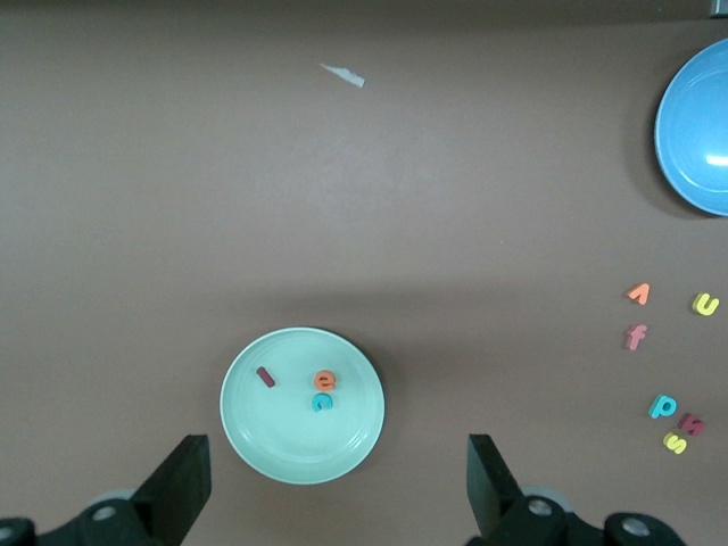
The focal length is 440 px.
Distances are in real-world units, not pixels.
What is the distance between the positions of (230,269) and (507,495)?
1.545 feet

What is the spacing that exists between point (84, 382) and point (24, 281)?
14.3 centimetres

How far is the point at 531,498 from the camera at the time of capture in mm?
109

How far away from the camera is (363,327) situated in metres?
0.54

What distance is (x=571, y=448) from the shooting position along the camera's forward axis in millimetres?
560

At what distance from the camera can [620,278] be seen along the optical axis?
0.54 meters

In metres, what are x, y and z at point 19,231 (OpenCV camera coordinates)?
(-0.420, -0.056, 0.527)

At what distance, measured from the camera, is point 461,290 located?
537 mm

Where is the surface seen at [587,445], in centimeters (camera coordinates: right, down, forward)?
(28.1, 21.4, 55.9)

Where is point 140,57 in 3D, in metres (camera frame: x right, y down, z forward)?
(-0.262, -0.255, 0.504)

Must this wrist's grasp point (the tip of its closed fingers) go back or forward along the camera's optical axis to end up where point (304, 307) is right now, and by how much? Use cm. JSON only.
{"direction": "forward", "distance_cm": 37.5}

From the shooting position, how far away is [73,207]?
524 millimetres

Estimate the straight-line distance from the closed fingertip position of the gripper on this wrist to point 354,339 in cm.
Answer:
38.0

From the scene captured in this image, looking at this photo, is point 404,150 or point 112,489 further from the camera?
point 112,489

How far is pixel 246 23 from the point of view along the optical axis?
500mm

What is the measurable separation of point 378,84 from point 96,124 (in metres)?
0.33

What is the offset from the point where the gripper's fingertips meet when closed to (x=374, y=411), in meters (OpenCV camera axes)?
(0.019, 0.100, 0.372)

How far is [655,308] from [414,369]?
12.09 inches

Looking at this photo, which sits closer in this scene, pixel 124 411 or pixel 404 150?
pixel 404 150

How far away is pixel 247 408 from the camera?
0.54 m

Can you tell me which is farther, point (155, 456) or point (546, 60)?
point (155, 456)

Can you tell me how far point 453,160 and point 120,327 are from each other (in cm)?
45.3

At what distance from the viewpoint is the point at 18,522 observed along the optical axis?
10.0 centimetres

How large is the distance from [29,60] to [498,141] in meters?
0.55

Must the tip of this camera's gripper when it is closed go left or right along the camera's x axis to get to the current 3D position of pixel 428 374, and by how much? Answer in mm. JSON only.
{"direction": "right", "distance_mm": 86}
